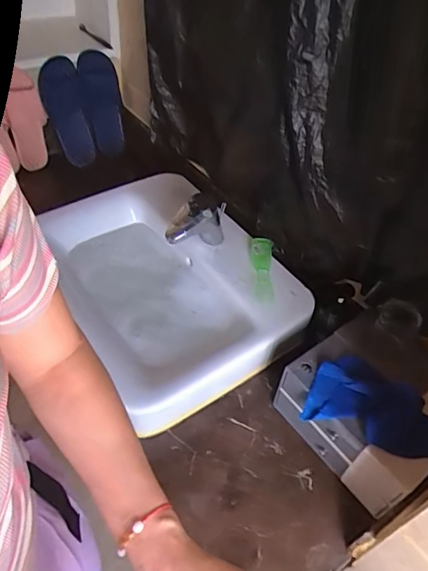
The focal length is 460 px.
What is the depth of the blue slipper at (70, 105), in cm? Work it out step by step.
Edge pixels: (54, 56), (81, 167)
Physical span across the view: about 31.9 cm
Span in the image = sqrt((81 - 54)^2 + (167 - 56)^2) = 114 px
Depth = focal length * physical span / span in the image = 460 * 31.9 / 114 = 128.7 cm
